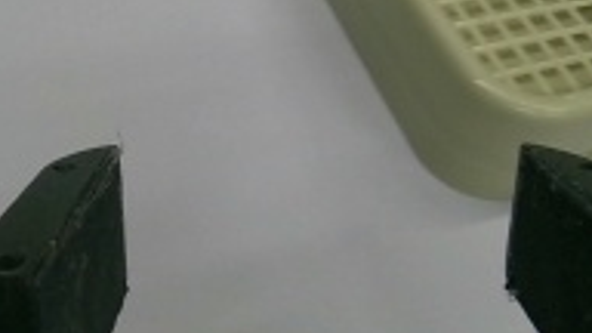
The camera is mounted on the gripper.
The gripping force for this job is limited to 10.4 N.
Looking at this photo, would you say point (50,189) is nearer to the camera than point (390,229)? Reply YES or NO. YES
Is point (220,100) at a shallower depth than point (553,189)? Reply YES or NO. NO
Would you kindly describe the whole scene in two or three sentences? The view looks onto a plain, whitish surface, with a dark gripper finger at each side of the lower part of the picture. At the upper right, partly out of view, is a pale yellow-green object with rounded corners and a grid of openings. The image is rather blurry.
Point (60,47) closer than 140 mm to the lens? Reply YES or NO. NO
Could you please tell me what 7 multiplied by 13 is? It is 91
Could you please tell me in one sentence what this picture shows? Two dark gripper fingers are held over a plain whitish surface, with a pale yellow-green object with a grid-like top at the upper right.
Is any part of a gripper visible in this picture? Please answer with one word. Yes
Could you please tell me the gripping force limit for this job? 10.4 N
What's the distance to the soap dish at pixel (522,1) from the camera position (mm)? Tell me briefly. 203 mm, roughly.
